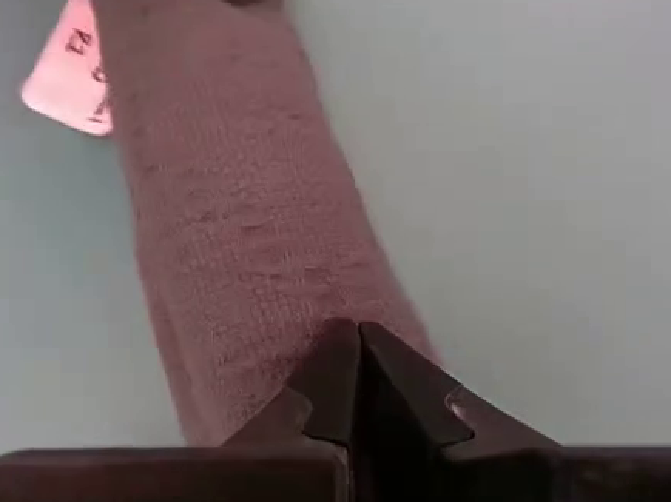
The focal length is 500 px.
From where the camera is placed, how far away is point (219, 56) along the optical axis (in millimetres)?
132

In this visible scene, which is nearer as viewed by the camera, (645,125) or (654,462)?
(654,462)

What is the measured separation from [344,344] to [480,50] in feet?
0.512

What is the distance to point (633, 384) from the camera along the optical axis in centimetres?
16.3

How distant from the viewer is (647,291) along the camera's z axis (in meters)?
0.173

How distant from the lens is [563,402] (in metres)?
0.161

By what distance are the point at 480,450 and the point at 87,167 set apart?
170mm

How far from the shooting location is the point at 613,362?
0.543ft

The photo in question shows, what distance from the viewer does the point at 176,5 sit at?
0.139 m

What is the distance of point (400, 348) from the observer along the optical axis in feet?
0.296

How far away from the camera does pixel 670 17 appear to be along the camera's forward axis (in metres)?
0.209

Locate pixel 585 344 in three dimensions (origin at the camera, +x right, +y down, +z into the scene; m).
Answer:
(0.082, 0.031, 0.167)

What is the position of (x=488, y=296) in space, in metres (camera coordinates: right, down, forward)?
(0.051, 0.015, 0.171)

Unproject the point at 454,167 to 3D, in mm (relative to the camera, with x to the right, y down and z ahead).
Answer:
(43, -31, 185)

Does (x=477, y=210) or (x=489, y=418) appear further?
(x=477, y=210)

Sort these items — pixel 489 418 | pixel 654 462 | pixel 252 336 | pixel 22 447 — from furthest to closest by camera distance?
pixel 22 447 > pixel 252 336 > pixel 489 418 > pixel 654 462

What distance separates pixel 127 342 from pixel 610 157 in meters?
0.183

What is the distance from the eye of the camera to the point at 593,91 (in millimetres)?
197

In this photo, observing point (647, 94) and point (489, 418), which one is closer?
point (489, 418)

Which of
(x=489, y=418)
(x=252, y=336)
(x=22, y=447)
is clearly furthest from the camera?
(x=22, y=447)

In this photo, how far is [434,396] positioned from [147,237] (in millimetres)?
81

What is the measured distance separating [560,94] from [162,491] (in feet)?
0.669

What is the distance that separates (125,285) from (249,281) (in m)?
0.077
